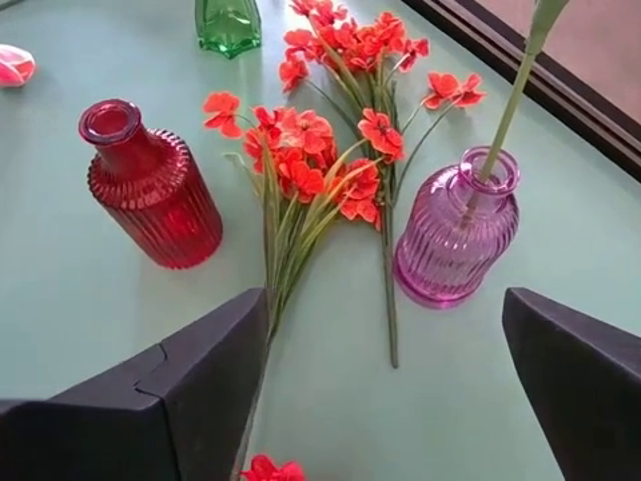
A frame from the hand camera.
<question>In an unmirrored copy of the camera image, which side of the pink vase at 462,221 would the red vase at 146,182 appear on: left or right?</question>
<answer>left</answer>
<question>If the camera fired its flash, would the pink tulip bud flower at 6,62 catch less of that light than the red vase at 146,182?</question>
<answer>yes</answer>
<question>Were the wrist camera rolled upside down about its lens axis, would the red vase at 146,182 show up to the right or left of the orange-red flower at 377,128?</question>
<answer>right</answer>
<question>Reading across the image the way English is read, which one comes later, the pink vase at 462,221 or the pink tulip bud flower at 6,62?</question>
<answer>the pink vase</answer>
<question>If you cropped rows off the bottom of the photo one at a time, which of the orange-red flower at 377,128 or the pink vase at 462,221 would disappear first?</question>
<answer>the pink vase</answer>
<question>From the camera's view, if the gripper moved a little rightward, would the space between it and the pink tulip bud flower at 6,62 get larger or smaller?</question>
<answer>larger</answer>
